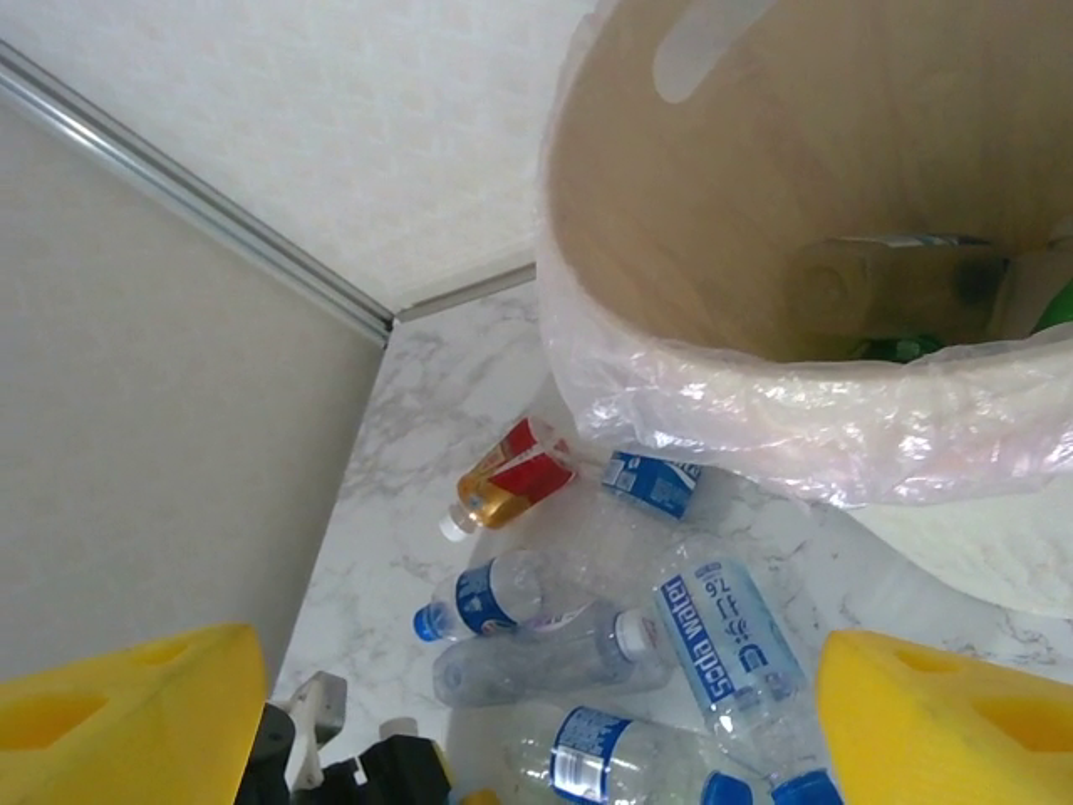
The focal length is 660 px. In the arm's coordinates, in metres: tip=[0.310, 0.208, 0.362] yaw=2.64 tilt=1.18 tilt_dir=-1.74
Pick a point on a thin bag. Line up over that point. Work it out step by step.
Thin bag: pixel (805, 420)
Where the gripper would land: below the image
Offset right in the image ≈ 0.032 m
Offset up in the image ≈ 0.058 m
Image right, in the arm's axes = (cos(yaw), sin(yaw)) = (cos(2.64), sin(2.64)) = (-0.877, 0.481)
Image up, in the arm's axes = (-sin(yaw), cos(yaw)) = (-0.481, -0.877)
Move = offset right * image right + offset up * image up = 0.032 * (-0.877, 0.481) + 0.058 * (-0.481, -0.877) = (-0.056, -0.035) m
Target = tip + move = (0.310, 0.208) + (-0.056, -0.035) = (0.254, 0.173) m
Length of the move = sqrt((-0.056)^2 + (-0.035)^2) = 0.066 m
Lined up already (within 0.02 m)? 0.066 >= 0.02, so no
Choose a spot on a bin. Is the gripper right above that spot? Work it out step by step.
Bin: pixel (755, 183)
Where the gripper would land: below the image
Offset right in the image ≈ 0.018 m
Offset up in the image ≈ 0.263 m
Image right, in the arm's axes = (cos(yaw), sin(yaw)) = (cos(2.64), sin(2.64)) = (-0.877, 0.481)
Image up, in the arm's axes = (-sin(yaw), cos(yaw)) = (-0.481, -0.877)
Move = offset right * image right + offset up * image up = 0.018 * (-0.877, 0.481) + 0.263 * (-0.481, -0.877) = (-0.142, -0.222) m
Target = tip + move = (0.310, 0.208) + (-0.142, -0.222) = (0.168, -0.014) m
Length of the move = sqrt((-0.142)^2 + (-0.222)^2) = 0.264 m
Lined up (within 0.02 m)? 0.264 >= 0.02, so no
